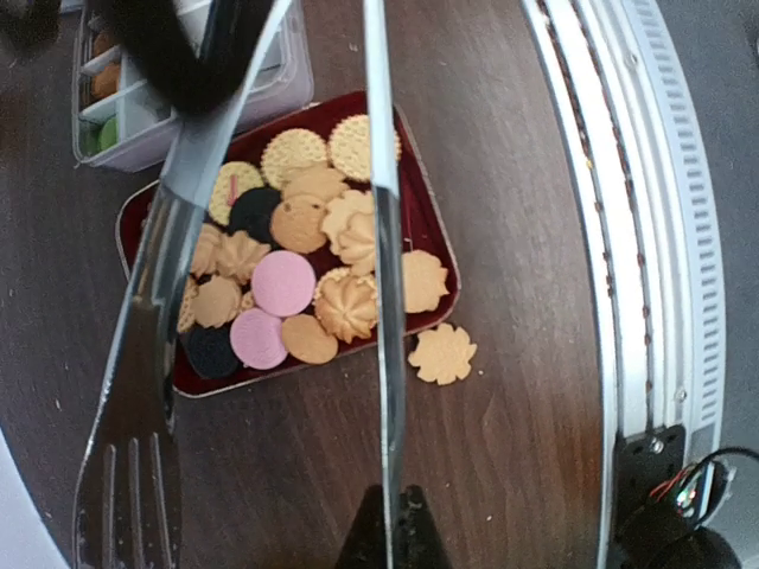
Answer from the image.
Q: narrower than 0.02 metres, the cookie?
A: No
Q: To grasp the leaf-shaped biscuit, what opening width is needed? Roughly is fine.
A: Roughly 0.04 metres
Q: Distance between the leaf-shaped biscuit at (x=442, y=353) and the cookie at (x=297, y=279) please
Roughly is fine.
A: Roughly 0.11 metres
Q: How far away from the viewer does the cookie sit? Roughly is fine.
A: Roughly 0.26 metres
